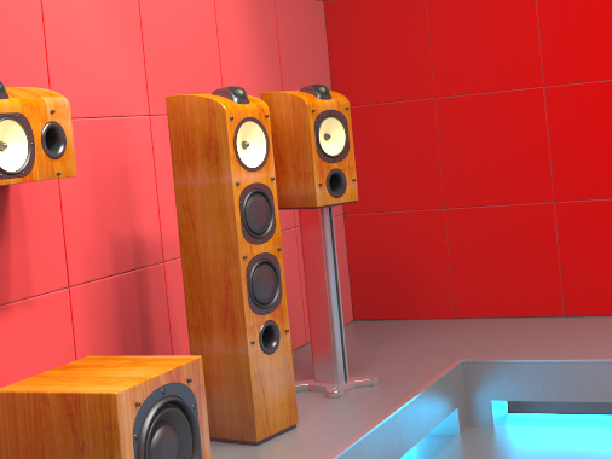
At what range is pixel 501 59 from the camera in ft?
15.1

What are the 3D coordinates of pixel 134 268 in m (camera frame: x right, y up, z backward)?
(-0.55, -0.12, -3.54)

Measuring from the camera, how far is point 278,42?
14.8 feet

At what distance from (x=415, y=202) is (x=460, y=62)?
667 millimetres

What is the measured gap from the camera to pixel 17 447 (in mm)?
2555

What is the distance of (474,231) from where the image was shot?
4.75 metres

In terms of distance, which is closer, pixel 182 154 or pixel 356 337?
pixel 182 154

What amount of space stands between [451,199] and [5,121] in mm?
2517

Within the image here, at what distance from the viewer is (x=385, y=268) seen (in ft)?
16.3

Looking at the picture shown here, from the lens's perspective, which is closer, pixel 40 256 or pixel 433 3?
pixel 40 256

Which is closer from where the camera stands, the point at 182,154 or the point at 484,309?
the point at 182,154

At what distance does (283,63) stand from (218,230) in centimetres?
156

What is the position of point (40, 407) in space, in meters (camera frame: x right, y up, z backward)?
(-0.60, -0.40, -2.51)

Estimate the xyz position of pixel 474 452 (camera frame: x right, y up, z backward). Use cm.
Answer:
(58, -76, -372)

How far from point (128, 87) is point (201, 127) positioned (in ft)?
1.66

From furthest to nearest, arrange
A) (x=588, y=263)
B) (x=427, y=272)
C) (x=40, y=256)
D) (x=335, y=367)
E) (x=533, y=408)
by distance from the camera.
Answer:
1. (x=427, y=272)
2. (x=588, y=263)
3. (x=533, y=408)
4. (x=335, y=367)
5. (x=40, y=256)

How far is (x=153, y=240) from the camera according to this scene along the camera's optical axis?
363 centimetres

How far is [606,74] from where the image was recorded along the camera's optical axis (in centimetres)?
441

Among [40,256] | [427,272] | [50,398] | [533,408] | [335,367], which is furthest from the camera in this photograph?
[427,272]

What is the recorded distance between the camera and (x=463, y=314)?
4820 mm

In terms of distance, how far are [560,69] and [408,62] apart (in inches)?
27.4

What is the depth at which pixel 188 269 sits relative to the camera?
3.25 m

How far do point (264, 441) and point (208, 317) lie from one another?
398 mm
